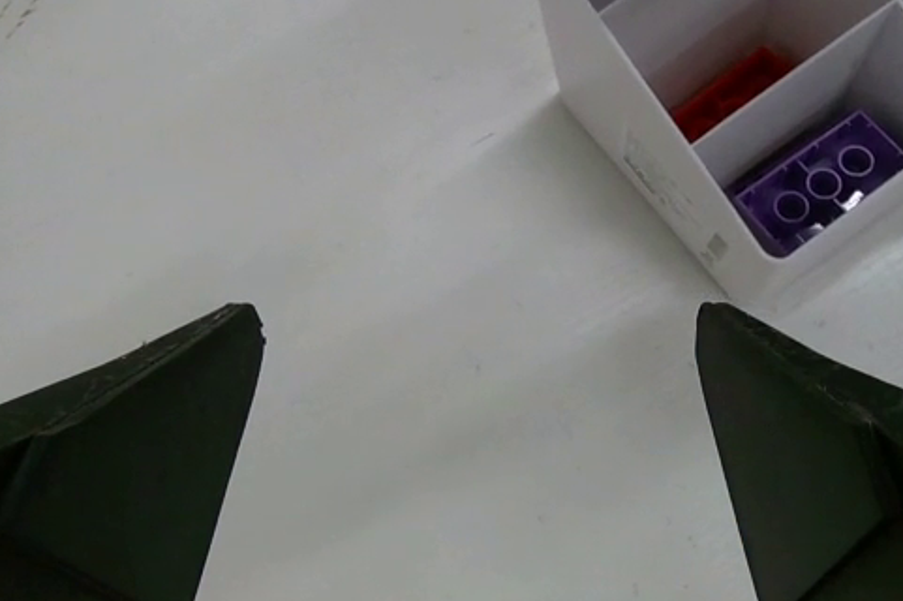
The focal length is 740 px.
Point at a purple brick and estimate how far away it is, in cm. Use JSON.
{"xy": [815, 183], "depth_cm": 29.0}
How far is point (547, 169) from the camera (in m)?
0.354
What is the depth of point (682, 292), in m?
0.324
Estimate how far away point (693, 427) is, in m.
0.305
